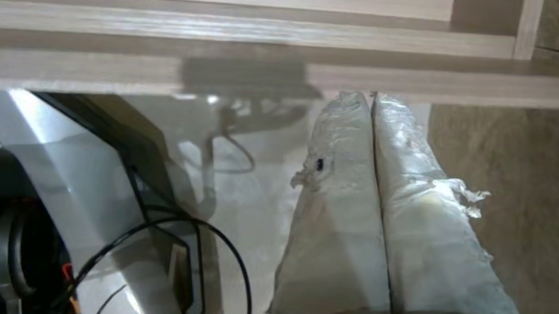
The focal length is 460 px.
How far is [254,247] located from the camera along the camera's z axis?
801 mm

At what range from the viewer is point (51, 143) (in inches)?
18.41

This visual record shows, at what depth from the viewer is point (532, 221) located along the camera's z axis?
1.662 feet

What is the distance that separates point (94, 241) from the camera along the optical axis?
0.496 metres

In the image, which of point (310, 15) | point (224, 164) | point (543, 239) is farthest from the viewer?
point (224, 164)

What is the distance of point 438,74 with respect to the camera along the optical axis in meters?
0.271

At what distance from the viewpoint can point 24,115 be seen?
0.454 metres

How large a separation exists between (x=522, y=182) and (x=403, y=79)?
0.344 meters

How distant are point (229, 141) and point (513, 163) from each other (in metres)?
0.409

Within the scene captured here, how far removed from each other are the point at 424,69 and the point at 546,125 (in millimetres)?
281

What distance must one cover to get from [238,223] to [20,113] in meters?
0.397

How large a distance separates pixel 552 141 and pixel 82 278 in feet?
1.690

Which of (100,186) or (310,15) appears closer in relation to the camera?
(310,15)

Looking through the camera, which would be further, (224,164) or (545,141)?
(224,164)

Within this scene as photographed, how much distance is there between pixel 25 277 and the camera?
565mm

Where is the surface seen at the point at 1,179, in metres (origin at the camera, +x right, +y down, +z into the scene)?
(-0.264, 0.020, 0.470)

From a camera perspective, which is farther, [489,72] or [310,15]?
[310,15]

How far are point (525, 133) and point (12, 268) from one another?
1.984 feet

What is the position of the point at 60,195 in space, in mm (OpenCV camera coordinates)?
(-212, 37, 476)

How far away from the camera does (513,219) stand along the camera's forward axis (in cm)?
55.0

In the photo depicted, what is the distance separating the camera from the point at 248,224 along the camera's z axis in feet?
2.556

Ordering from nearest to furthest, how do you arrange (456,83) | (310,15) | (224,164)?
1. (456,83)
2. (310,15)
3. (224,164)

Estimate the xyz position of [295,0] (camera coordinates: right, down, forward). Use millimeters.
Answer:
(14, -142, 413)
